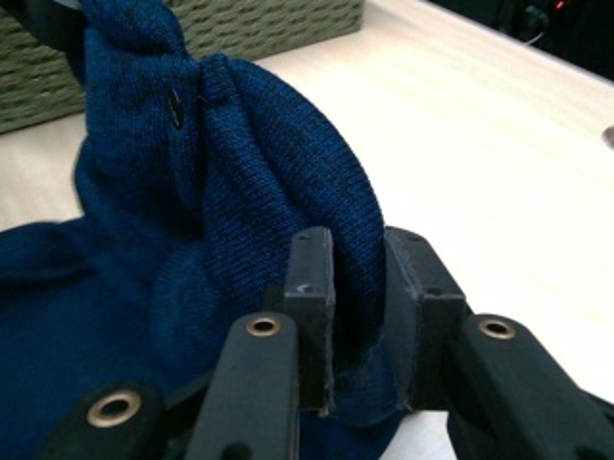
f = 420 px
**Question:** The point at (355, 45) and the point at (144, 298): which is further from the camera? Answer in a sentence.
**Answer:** Between the point at (355, 45) and the point at (144, 298), the one lying at greater depth is the point at (355, 45).

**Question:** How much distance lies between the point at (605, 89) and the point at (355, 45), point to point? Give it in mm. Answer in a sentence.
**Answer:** The 3D distance between the point at (605, 89) and the point at (355, 45) comes to 244 millimeters.

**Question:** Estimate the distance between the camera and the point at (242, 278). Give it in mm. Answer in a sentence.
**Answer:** From the look of it, the point at (242, 278) is 105 millimeters from the camera.

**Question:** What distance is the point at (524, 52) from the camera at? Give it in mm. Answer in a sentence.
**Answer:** In this image, the depth of the point at (524, 52) is roughly 430 millimeters.

